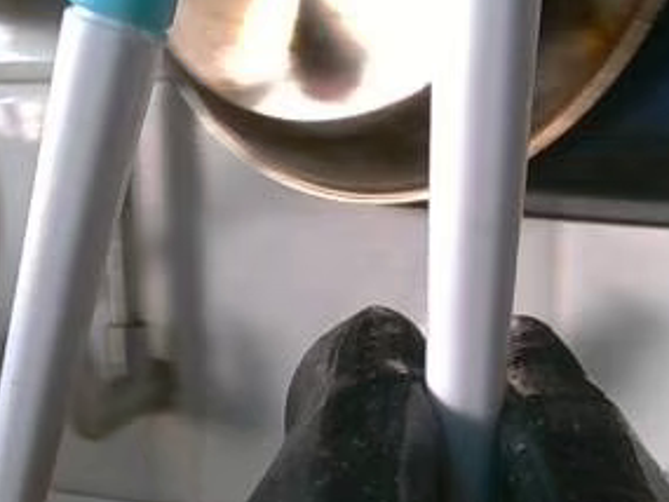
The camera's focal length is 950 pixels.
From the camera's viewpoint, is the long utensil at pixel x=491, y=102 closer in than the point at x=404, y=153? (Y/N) Y
